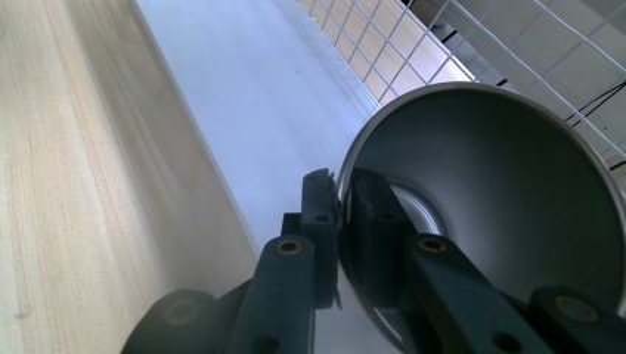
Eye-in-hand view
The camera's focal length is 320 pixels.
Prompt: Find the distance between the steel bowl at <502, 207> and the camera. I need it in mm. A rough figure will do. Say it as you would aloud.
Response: one hundred fifty-five millimetres

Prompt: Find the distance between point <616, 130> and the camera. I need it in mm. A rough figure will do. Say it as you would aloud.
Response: one thousand two hundred thirty-seven millimetres

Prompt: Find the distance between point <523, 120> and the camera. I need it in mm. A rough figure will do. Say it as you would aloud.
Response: one hundred twenty-seven millimetres

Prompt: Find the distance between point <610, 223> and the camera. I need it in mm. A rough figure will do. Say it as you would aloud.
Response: one hundred four millimetres

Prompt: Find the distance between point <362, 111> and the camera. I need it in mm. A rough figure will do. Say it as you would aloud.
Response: two hundred sixty-four millimetres

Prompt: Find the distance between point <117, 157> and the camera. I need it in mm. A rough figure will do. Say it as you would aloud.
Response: one hundred ninety-four millimetres

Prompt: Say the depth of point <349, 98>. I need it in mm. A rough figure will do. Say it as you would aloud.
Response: two hundred sixty-eight millimetres

